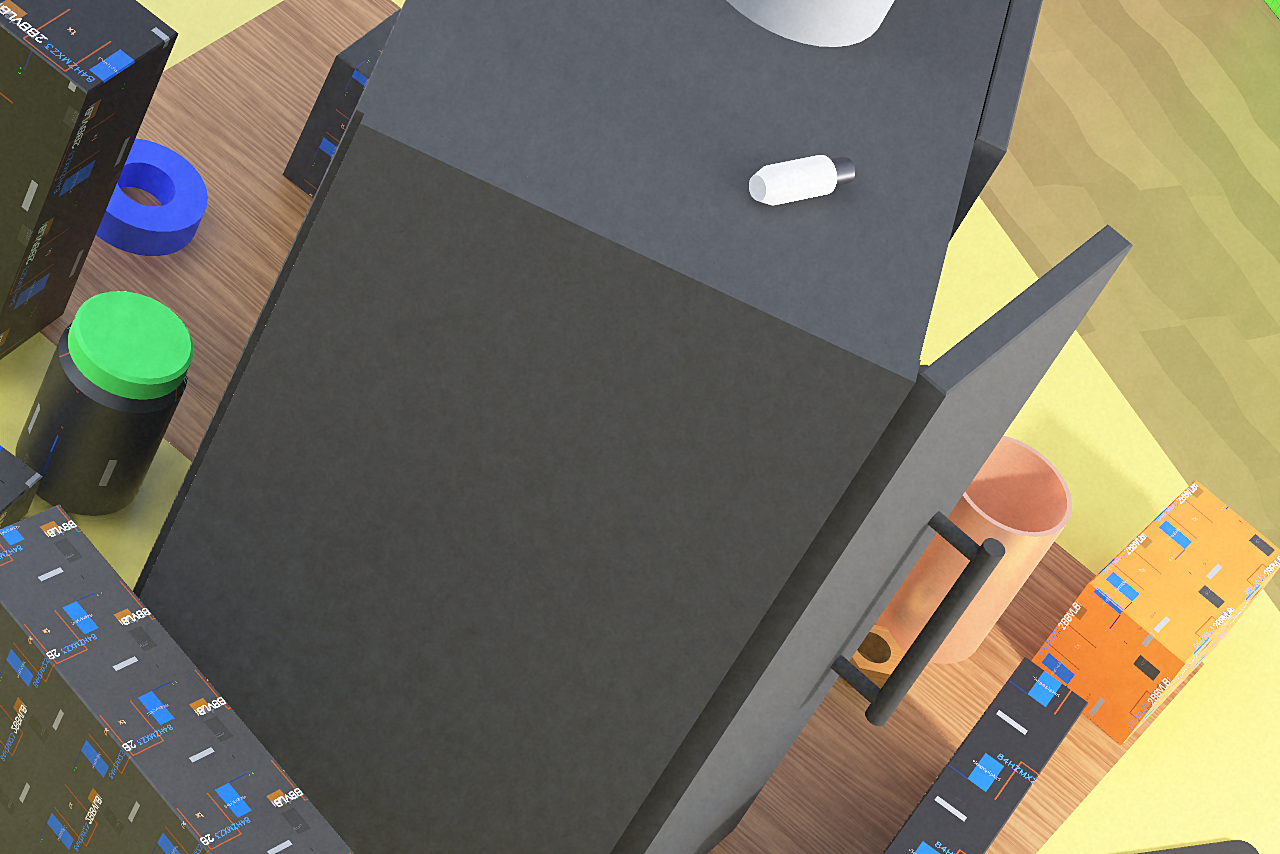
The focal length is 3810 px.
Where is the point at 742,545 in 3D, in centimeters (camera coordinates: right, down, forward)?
(4.2, 4.9, 156.2)

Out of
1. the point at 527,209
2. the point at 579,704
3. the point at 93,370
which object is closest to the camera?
the point at 527,209

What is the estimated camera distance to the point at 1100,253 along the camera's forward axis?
1587mm

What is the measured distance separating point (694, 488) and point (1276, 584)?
166.0 centimetres

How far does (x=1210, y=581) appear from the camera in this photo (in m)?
2.04

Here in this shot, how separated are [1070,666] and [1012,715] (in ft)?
0.51

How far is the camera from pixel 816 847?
1.90 m

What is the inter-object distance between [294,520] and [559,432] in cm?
13.6

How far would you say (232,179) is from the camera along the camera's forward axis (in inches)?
81.18

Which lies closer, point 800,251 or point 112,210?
point 800,251

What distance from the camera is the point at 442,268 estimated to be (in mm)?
1500

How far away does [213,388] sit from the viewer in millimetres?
1953

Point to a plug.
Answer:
(800, 179)

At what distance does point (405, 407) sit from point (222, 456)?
9.1 centimetres

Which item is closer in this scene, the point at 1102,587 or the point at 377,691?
the point at 377,691

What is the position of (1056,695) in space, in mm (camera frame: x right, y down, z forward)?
(208, 134, 1906)

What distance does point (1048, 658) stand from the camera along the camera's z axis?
203.8 cm

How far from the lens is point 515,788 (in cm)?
168.7

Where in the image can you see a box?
[1158, 610]
